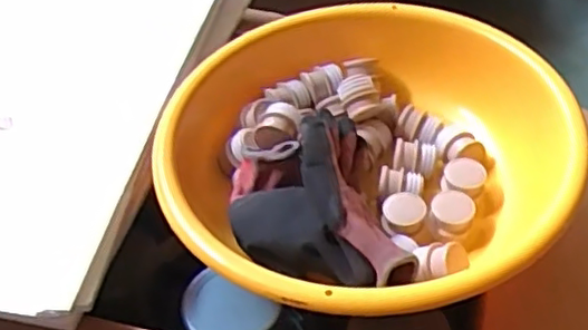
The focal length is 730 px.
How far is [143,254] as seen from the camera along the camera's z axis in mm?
671

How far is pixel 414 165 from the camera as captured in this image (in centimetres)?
70.1

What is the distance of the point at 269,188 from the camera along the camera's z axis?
650 mm

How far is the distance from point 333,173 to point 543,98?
21.3cm

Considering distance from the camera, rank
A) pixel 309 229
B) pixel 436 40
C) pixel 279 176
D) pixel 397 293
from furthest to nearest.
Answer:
1. pixel 436 40
2. pixel 279 176
3. pixel 309 229
4. pixel 397 293

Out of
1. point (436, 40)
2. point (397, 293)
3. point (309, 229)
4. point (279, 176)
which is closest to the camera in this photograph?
point (397, 293)

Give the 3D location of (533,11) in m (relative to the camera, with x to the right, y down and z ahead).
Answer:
(0.515, -0.330, 1.532)

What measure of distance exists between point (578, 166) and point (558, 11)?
1.086 meters

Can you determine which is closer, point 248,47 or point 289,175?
point 289,175

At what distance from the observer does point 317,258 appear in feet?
1.974

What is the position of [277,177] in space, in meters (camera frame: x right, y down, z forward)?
(-0.015, 0.012, 0.657)

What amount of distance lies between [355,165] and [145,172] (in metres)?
0.187

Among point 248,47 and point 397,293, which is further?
point 248,47

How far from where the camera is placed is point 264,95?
28.91 inches

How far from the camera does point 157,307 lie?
653 mm

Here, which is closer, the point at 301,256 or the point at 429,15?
the point at 301,256

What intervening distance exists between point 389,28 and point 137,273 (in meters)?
0.345

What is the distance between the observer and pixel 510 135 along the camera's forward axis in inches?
27.48

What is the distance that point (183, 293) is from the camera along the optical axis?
651mm

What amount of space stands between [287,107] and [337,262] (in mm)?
167

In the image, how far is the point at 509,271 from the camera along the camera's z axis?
51.5 cm

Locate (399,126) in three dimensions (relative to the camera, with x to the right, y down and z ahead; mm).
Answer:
(105, -38, 713)

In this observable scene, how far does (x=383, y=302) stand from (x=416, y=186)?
17.9 centimetres
